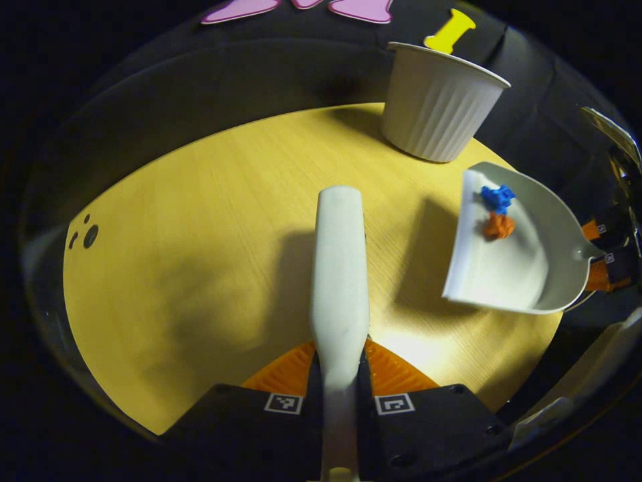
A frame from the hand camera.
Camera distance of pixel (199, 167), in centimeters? 28 centimeters
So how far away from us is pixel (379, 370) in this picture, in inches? 4 inches
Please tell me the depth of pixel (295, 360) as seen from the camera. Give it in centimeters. 11 centimeters
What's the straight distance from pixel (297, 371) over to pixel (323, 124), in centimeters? 43 centimeters
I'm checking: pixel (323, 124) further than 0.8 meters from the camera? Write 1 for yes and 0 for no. 0
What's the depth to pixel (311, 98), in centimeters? 37 centimeters
